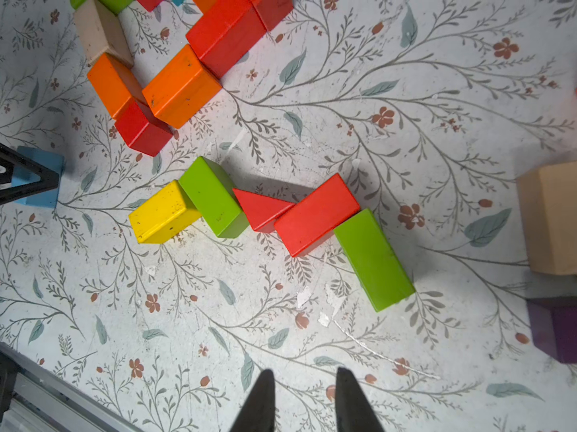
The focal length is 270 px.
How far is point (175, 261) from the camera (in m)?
0.259
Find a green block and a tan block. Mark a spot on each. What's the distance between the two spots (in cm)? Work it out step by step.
Green block: pixel (381, 275), depth ≈ 17.7 cm
Tan block: pixel (567, 219), depth ≈ 15.3 cm
Difference in the image plane ≈ 10.6 cm
Depth difference = 17.7 - 15.3 = 2.4 cm
Distance = √(difference in the image plane² + depth difference²) = √(10.6² + 2.4²) = 10.9 cm
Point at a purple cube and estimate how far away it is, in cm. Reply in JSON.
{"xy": [572, 323], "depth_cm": 14.9}
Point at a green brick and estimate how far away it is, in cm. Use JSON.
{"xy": [206, 184], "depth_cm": 21.9}
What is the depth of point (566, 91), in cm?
17.9
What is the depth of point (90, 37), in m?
0.265
